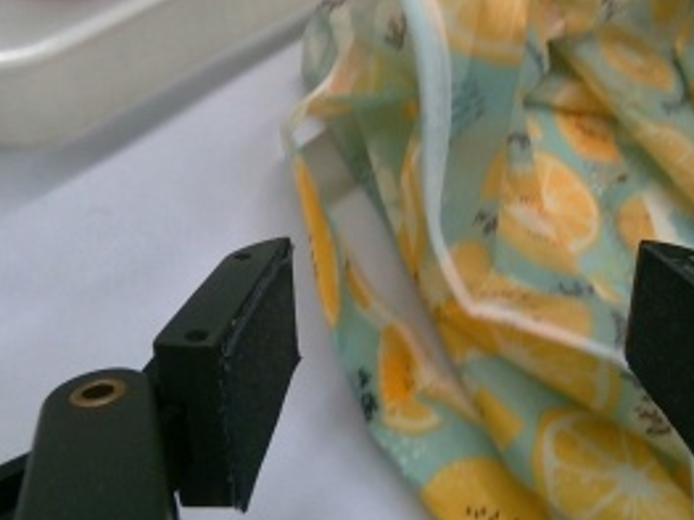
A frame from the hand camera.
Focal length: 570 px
The scene depth at the cloth @ (560, 220) is 21 cm.
Measured from the camera, the tray @ (85, 75) is 17 cm away.
In camera coordinates, the spot at pixel (365, 138) has a depth of 19 cm.
Seen from the camera, the spot at pixel (489, 389) lies at a depth of 15 cm.
